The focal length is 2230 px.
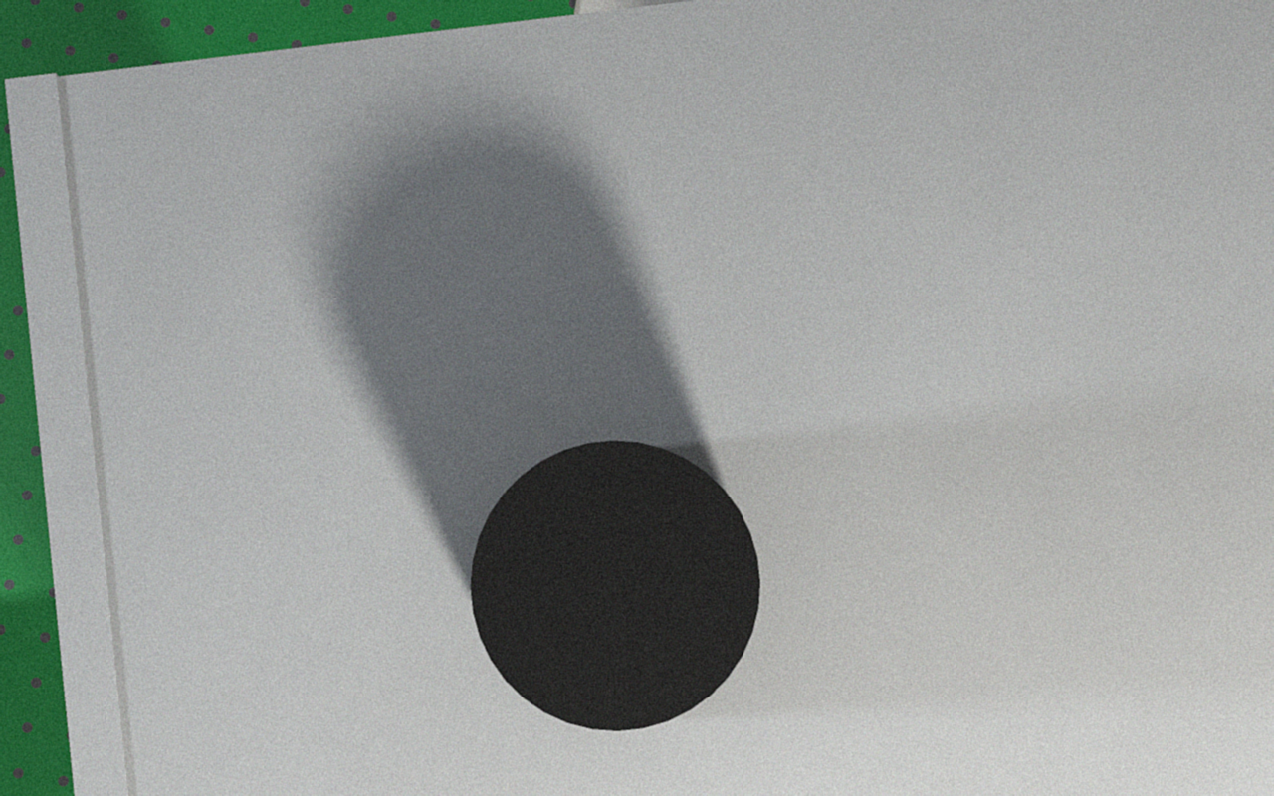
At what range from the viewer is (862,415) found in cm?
38.8

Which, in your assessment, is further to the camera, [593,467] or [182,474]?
[182,474]

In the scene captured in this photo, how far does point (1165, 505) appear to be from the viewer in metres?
0.387

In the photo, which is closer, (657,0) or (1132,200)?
(1132,200)

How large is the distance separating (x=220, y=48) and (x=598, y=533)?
0.408 m

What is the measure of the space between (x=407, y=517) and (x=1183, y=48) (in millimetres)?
160

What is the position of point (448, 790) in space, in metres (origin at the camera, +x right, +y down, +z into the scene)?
(-0.032, 0.067, 0.382)

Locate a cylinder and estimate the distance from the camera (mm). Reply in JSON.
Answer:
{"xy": [615, 585], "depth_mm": 357}

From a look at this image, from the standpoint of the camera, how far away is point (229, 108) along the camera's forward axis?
0.393 m

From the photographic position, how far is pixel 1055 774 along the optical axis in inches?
15.05

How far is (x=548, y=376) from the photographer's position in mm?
389

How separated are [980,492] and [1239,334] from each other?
5.3 centimetres

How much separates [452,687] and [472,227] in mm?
80

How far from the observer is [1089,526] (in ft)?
1.267

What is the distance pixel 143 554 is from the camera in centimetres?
38.6

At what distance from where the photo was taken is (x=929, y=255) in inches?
15.37

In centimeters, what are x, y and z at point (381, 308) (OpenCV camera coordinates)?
(-4.5, -1.6, 39.0)
